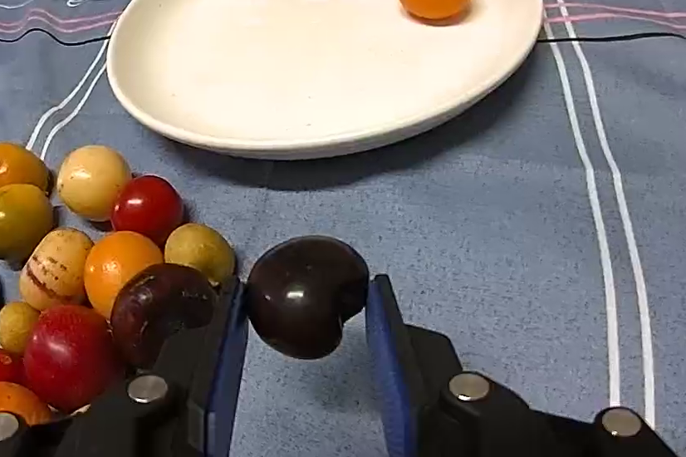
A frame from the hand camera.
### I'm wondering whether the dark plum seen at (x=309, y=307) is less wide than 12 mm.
No.

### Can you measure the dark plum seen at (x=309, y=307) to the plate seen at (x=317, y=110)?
Approximately 6.2 in.

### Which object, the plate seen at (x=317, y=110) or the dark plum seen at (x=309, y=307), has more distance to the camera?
That would be the plate.

